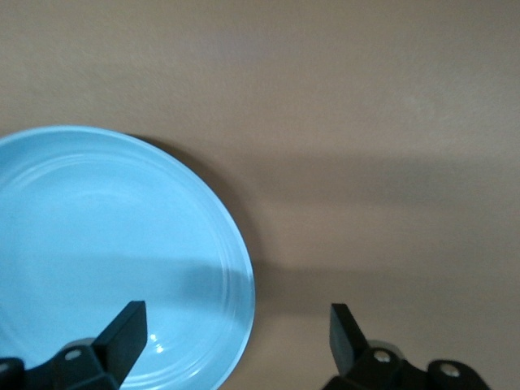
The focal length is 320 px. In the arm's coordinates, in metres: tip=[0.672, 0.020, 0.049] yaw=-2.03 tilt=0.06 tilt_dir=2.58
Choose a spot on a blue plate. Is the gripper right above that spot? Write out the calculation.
Blue plate: at (109, 223)
Spot straight below the gripper: (244, 285)
Gap right in the image ≈ -0.085 m
Gap up in the image ≈ 0.036 m
Image right, in the arm's axes = (cos(yaw), sin(yaw)) = (cos(-2.03), sin(-2.03)) = (-0.443, -0.896)
Image up, in the arm's axes = (-sin(yaw), cos(yaw)) = (0.896, -0.443)
Move = gap right · image right + gap up · image up = -0.085 · (-0.443, -0.896) + 0.036 · (0.896, -0.443) = (0.070, 0.060) m
Goal = tip + move = (0.672, 0.020) + (0.070, 0.060) = (0.742, 0.080) m
Distance to move = √(0.070² + 0.060²) = 0.092 m
Lined up (within 0.02 m)? 0.092 ≥ 0.02, so no
